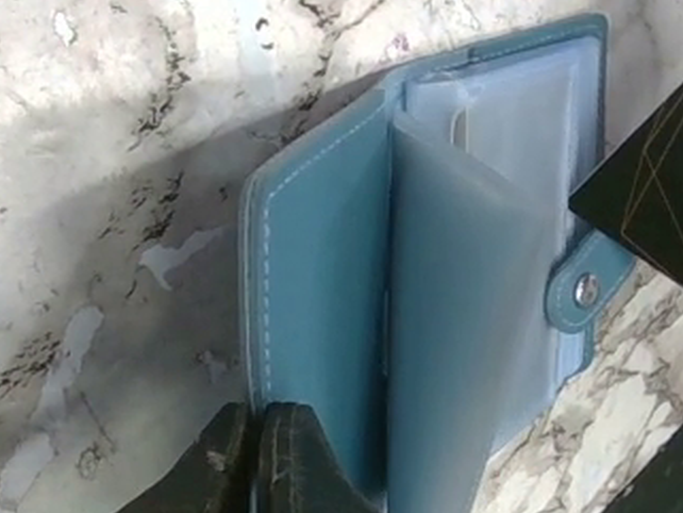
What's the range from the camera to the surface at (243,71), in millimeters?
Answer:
The camera is 168 millimeters from the surface at (243,71).
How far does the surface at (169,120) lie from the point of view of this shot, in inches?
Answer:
It's 6.2 inches away.
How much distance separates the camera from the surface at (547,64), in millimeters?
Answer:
Depth: 227 millimeters.
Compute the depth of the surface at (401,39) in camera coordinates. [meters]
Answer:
About 0.196 meters.
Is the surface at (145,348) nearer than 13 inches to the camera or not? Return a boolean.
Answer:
True
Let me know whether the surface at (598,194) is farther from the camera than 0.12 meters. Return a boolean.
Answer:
True
